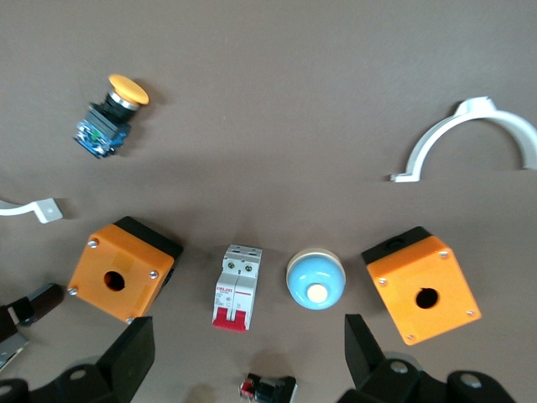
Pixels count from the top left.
sideways move needed to align with the blue domed knob in mm? No need to be exact. Right 57mm
Would the hand remain short of the blue domed knob following a 380mm forward move along its axis? Write 1 for yes and 0 for no. 0
